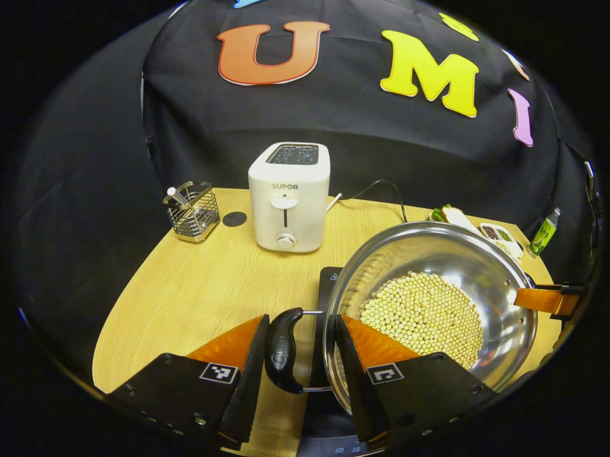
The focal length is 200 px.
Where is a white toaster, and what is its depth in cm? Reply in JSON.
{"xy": [288, 173], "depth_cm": 26.6}
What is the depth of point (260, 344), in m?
0.105
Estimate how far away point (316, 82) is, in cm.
40.4
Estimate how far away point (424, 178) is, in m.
0.572
